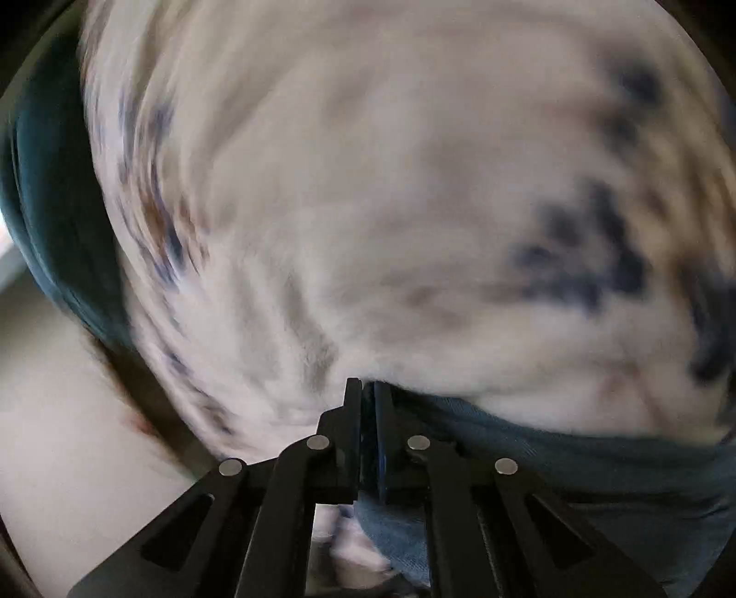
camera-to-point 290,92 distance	8 cm
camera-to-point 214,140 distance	11 cm
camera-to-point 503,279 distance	8 cm
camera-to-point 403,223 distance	9 cm
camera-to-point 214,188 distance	13 cm
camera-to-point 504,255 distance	8 cm
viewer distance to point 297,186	10 cm
